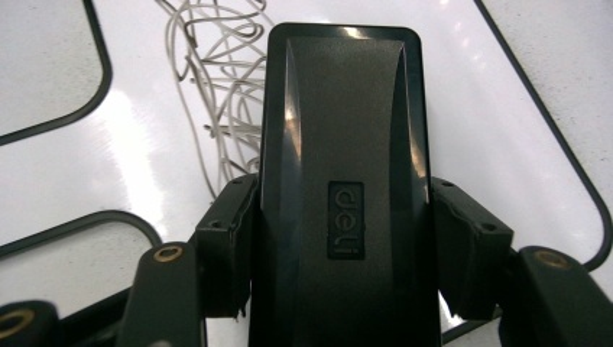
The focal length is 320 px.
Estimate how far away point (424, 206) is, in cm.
7.6
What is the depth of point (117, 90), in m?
0.120
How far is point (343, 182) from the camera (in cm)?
7.6
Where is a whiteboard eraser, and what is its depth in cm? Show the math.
Position in the image: (340, 188)
Edges: (260, 184), (427, 184)
Apparent size = 427 - 260 = 167 px
Actual size: about 4.1 cm
Distance = focal length * actual size / apparent size = 320 * 4.1 / 167 = 7.9 cm
